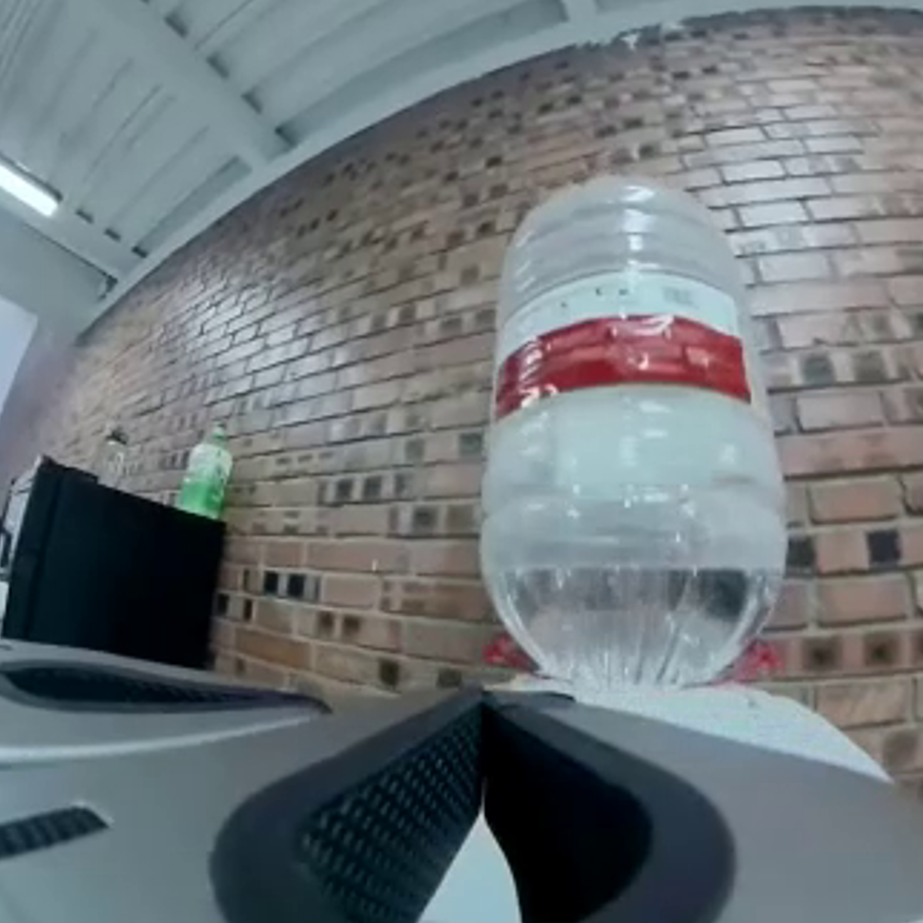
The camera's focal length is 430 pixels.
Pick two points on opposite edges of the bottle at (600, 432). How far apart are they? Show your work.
Actual span ~ 20.2 cm
Opposite edges: (491, 432), (772, 432)
Span in pixels = 772 - 491 = 281 px
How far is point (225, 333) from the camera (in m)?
1.188
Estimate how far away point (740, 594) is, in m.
0.242
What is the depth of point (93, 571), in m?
0.598
